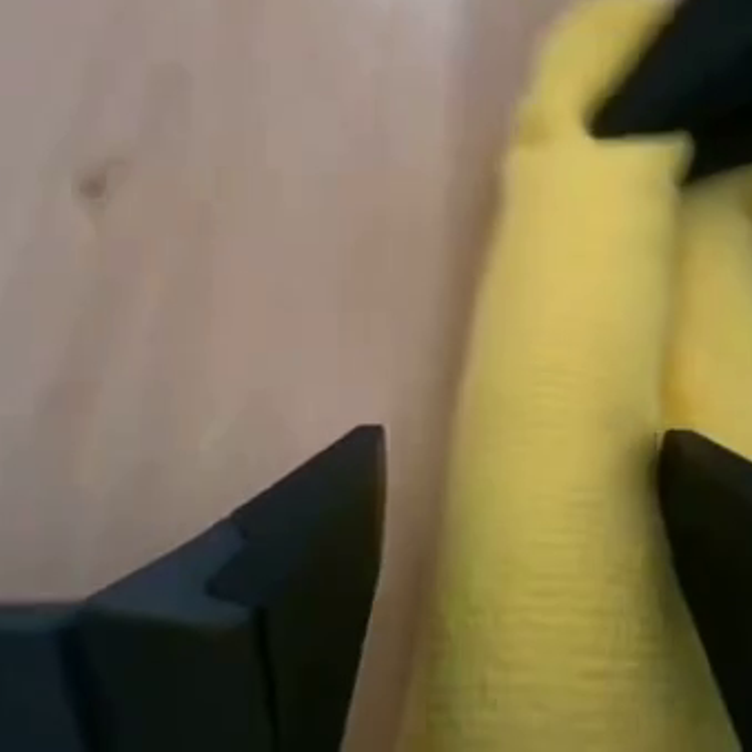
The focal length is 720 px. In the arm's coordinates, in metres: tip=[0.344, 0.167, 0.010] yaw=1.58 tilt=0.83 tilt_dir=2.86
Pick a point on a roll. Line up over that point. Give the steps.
Roll: pixel (584, 486)
Spot straight below the gripper: (534, 477)
Offset right in the picture ≈ 0.005 m
Offset up in the picture ≈ -0.002 m
Picture right, in the arm's axes = (cos(yaw), sin(yaw)) = (cos(1.58), sin(1.58)) = (-0.009, 1.000)
Picture up, in the arm's axes = (-sin(yaw), cos(yaw)) = (-1.000, -0.009)
Move = offset right × picture right + offset up × picture up = 0.005 × (-0.009, 1.000) + (-0.002) × (-1.000, -0.009) = (0.002, 0.005) m
New position = tip + move = (0.344, 0.167) + (0.002, 0.005) = (0.346, 0.172) m
Distance to move = √(0.002² + 0.005²) = 0.005 m
Lined up before moving (within 0.02 m)? 0.005 < 0.02, so yes
